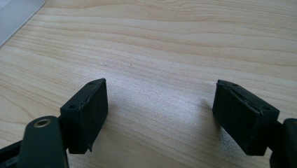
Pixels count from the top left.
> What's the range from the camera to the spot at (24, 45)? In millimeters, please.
131 millimeters
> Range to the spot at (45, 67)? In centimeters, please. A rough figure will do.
12 centimeters
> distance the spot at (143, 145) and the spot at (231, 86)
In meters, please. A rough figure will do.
0.06 meters
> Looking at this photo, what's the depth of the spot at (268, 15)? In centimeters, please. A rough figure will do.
15 centimeters
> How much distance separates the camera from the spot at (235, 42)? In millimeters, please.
134 millimeters
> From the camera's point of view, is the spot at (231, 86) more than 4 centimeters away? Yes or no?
yes
